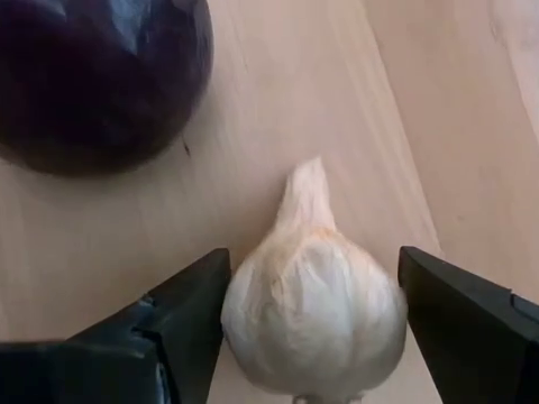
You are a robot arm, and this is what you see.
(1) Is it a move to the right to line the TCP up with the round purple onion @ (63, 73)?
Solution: No.
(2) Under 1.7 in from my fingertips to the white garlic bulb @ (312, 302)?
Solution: Yes.
